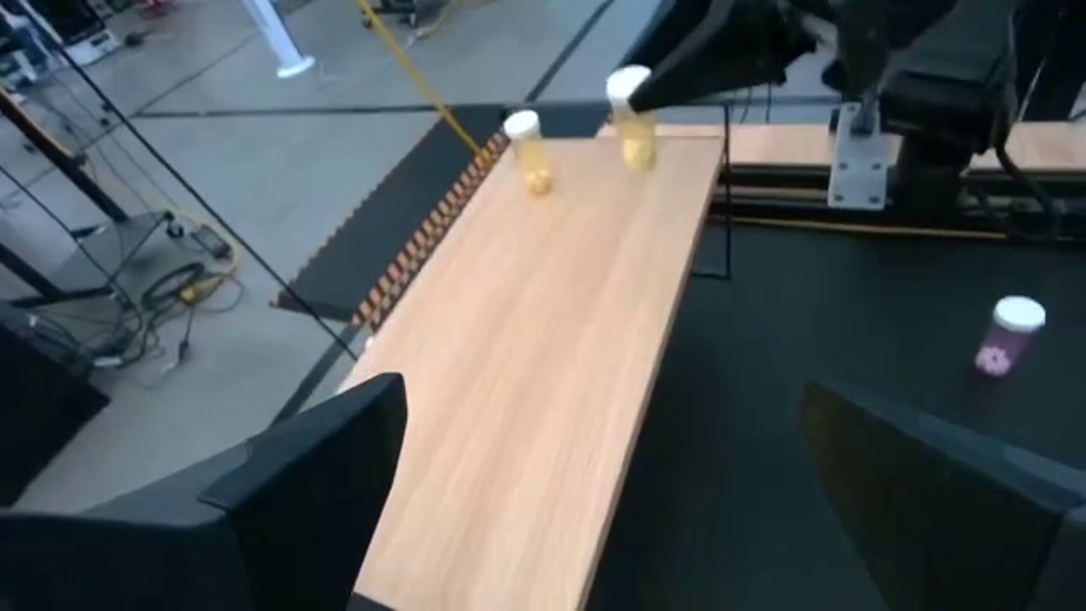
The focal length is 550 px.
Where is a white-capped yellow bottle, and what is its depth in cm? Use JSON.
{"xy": [521, 124], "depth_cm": 41.3}
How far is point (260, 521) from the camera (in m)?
0.063
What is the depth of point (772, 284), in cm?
51.9
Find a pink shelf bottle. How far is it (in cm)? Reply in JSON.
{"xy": [1020, 313], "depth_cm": 37.0}
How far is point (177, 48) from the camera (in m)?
4.908
